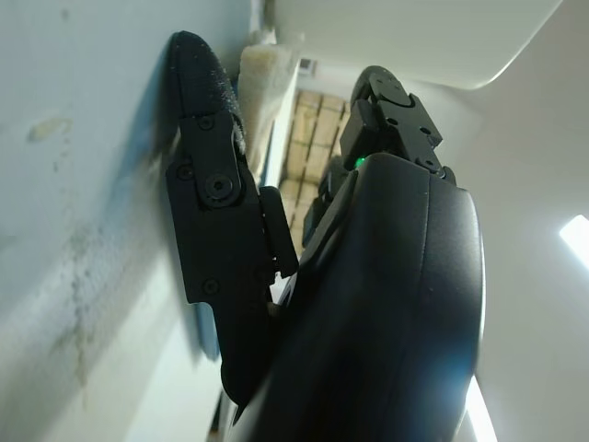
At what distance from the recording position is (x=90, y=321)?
0.245 ft

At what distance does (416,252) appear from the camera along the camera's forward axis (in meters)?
0.061

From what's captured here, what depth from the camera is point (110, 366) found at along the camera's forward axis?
0.092 metres

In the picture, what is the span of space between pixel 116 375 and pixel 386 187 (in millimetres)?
110

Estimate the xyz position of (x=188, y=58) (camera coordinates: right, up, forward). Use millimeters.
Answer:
(-27, 45, 78)

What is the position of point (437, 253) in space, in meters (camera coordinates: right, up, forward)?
(0.035, -0.008, 0.062)

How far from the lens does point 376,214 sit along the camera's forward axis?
63mm

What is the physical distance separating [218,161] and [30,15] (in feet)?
0.148

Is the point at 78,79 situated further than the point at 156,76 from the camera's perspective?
No

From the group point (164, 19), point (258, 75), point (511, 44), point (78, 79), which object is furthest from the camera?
point (511, 44)

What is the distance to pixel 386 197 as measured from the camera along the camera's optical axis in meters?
0.066

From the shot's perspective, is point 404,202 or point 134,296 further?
point 134,296

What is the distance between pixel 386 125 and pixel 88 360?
11.7cm

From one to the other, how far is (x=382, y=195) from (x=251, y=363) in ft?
0.176

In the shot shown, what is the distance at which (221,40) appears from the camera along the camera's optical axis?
0.117 m

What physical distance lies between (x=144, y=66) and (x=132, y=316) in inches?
3.23

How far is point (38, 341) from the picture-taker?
57 millimetres

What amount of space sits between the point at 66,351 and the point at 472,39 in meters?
0.256

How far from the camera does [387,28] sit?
0.587ft

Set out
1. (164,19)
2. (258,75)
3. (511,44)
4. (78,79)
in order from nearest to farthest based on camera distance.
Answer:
(78,79) < (164,19) < (258,75) < (511,44)

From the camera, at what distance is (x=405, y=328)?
0.181 feet

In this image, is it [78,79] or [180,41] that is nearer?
[78,79]

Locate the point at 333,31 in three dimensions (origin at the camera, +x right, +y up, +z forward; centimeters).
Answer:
(3.3, 12.4, 18.6)
